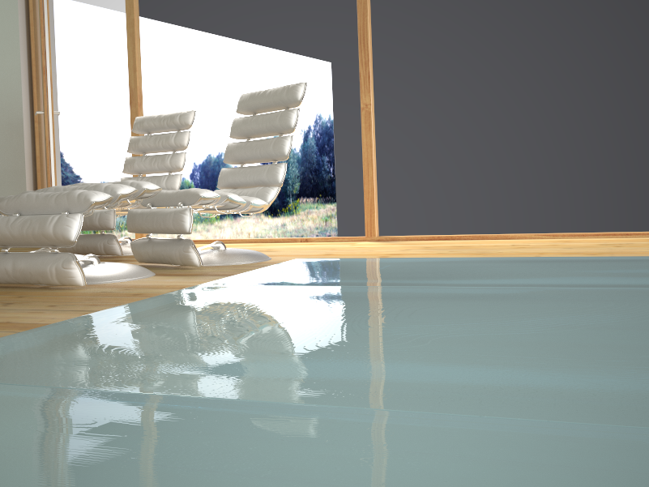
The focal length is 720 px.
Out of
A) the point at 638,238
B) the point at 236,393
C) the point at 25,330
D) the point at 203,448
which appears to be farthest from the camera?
the point at 638,238

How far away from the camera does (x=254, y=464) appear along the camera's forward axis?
0.91m

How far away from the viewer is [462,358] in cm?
145

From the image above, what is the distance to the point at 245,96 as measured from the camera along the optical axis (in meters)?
4.24

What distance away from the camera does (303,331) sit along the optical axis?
1795mm

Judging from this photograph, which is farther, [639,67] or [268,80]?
[268,80]

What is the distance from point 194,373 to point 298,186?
3.86 meters

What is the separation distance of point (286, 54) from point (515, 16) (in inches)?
63.3

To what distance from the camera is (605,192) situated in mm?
4542

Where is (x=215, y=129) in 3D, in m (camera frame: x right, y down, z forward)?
(-0.82, -0.86, 5.37)

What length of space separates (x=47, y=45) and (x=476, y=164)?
3.13m

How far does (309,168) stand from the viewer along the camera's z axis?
16.9ft

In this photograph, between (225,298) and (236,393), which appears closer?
(236,393)

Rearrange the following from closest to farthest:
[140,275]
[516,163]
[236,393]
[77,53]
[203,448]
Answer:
[203,448], [236,393], [140,275], [516,163], [77,53]

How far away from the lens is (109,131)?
22120 mm

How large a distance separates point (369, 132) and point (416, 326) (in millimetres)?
3314

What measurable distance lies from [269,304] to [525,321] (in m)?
0.80

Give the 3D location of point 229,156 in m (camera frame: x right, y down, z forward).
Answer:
(-0.55, -0.51, 4.17)

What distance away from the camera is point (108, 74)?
2205 centimetres

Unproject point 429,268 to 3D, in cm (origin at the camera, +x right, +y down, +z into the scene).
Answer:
(45, 11, 313)

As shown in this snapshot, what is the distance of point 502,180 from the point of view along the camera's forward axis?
4.73 metres

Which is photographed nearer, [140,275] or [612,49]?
[140,275]

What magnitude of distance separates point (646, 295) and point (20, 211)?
2428mm
